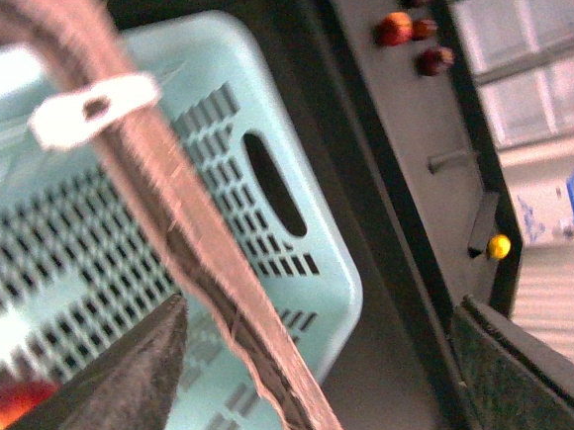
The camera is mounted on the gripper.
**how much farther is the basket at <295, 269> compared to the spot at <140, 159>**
It's 30.6 centimetres farther away.

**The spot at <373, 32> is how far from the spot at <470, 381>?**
Roughly 108.2 centimetres.

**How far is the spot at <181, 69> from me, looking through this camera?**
Roughly 33.6 centimetres from the viewpoint.

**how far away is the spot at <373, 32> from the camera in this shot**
Roughly 102.7 centimetres from the viewpoint.

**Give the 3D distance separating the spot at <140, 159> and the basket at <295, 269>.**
Roughly 31.7 centimetres in a straight line.

